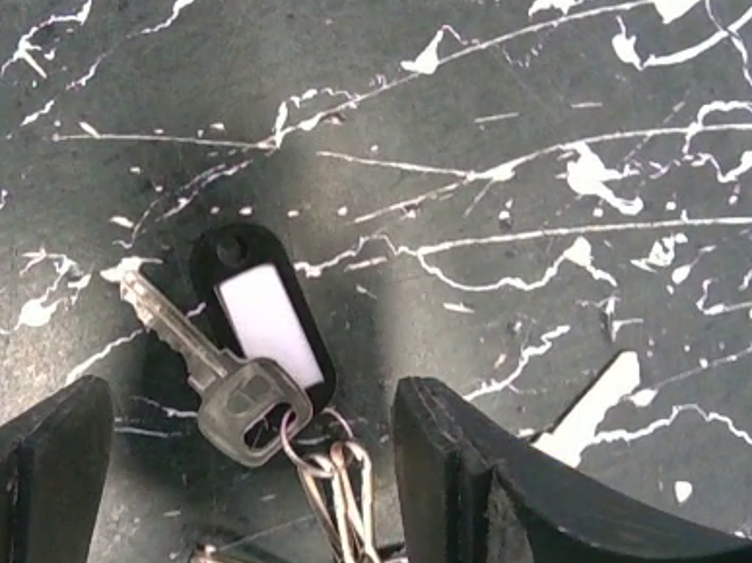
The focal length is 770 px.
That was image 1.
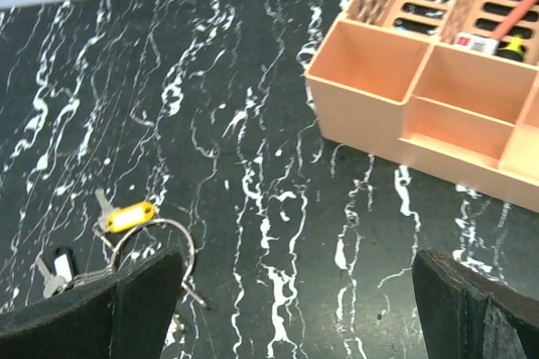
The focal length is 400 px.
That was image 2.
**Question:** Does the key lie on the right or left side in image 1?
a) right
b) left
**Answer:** b) left

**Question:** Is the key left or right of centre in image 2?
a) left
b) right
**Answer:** a) left

